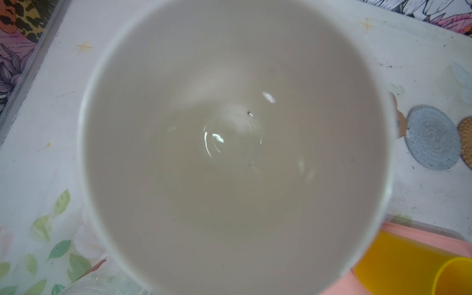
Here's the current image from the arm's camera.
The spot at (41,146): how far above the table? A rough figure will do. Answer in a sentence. It's 0 mm up.
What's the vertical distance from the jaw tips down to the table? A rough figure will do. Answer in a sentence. The drop is 150 mm.
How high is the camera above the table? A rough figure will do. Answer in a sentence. The camera is at 252 mm.
